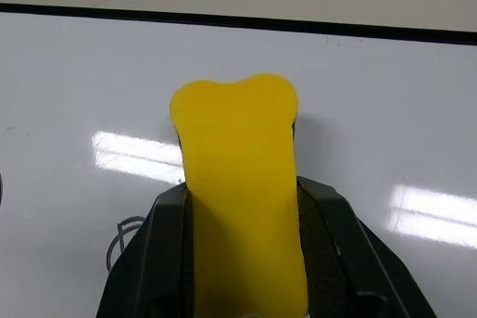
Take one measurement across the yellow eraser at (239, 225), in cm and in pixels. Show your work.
Real size ≈ 6.1 cm
Edges: (232, 83), (244, 316)
Size in the image = √((244 − 232)² + (316 − 83)²) = 233 px
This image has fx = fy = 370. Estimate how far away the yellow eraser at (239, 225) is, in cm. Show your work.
Depth = focal length × real size ÷ size in the image = 370 × 6.1 ÷ 233 = 9.7 cm
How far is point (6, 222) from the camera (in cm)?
14.6
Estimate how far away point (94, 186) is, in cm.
13.9
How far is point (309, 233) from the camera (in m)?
0.083
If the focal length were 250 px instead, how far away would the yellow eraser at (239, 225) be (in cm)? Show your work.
Depth = focal length × real size ÷ size in the image = 250 × 6.1 ÷ 233 = 6.5 cm
